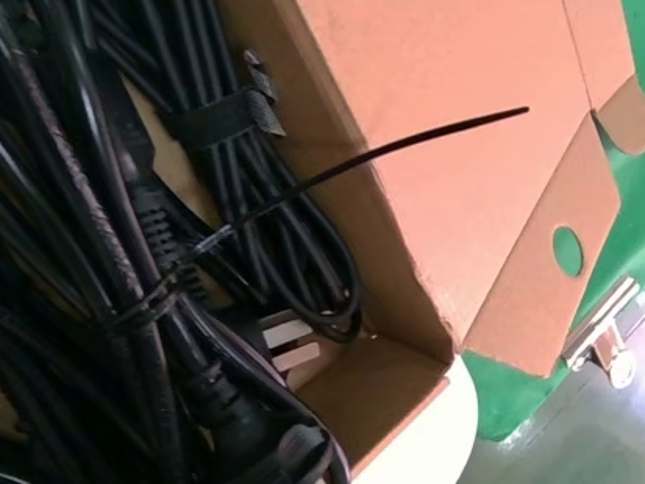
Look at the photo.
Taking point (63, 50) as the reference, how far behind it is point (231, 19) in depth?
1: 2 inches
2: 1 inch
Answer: 1
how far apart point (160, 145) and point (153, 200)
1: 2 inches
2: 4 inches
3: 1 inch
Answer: 1
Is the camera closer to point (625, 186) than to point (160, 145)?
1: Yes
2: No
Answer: 2
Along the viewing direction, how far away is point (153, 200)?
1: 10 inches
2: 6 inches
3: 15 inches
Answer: 2
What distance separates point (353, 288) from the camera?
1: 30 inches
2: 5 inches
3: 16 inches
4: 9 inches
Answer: 4
